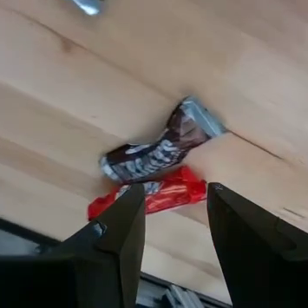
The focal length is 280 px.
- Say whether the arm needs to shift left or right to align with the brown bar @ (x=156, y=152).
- Left
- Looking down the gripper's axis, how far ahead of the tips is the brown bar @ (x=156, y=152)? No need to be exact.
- Approximately 6 cm
